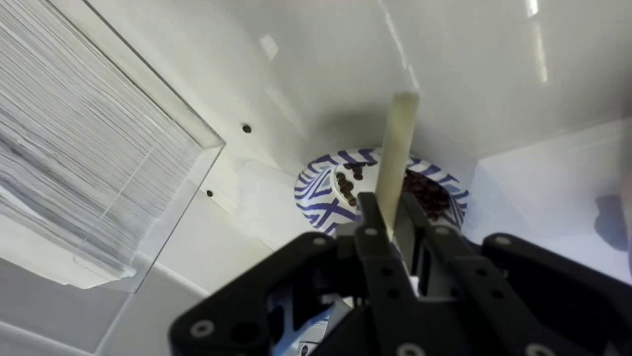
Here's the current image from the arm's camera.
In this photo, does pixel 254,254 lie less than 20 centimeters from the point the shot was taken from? No.
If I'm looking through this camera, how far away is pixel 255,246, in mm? 564
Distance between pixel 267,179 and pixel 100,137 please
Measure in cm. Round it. 16
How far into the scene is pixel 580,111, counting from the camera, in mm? 213
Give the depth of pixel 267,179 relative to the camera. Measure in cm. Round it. 40
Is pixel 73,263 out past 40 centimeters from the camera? No.
